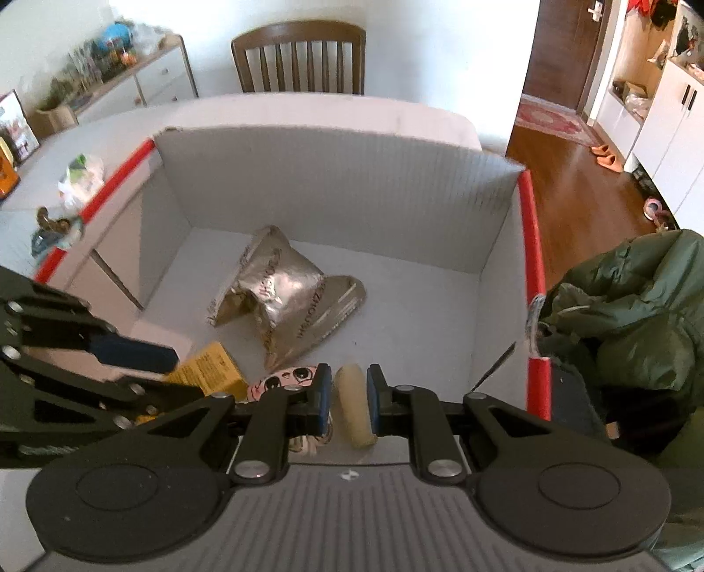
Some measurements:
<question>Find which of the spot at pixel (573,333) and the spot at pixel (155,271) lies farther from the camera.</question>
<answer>Of the pair the spot at pixel (573,333) and the spot at pixel (155,271), the one farther out is the spot at pixel (573,333).</answer>
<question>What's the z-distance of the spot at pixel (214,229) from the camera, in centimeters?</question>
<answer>In camera coordinates, the spot at pixel (214,229) has a depth of 29.4 cm.</answer>
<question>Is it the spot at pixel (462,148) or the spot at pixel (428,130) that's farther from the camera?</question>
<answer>Of the spot at pixel (462,148) and the spot at pixel (428,130), the one with the larger depth is the spot at pixel (428,130).</answer>
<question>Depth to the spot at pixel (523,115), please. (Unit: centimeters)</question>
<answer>The distance between the lens and the spot at pixel (523,115) is 190.4 cm.</answer>
